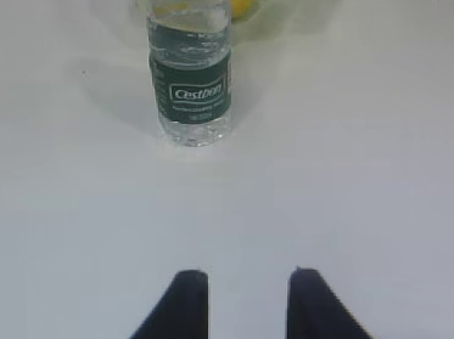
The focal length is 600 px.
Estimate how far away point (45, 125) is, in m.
0.501
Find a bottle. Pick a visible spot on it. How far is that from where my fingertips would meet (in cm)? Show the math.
Where the fingertips would meet: at (246, 314), depth ~ 12.0 cm
Bottle: at (190, 11), depth ~ 39.3 cm
Forward = object depth - fingertip depth = 39.3 - 12.0 = 27.3 cm
Right of the fingertips ~ -3.2 cm
Down from the fingertips ~ -12.7 cm
Straight-line distance = sqrt(forward**2 + right**2 + down**2) = sqrt(27.3**2 + (-3.2)**2 + (-12.7)**2) = 30.3 cm
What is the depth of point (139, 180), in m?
0.459
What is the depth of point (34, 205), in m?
0.444
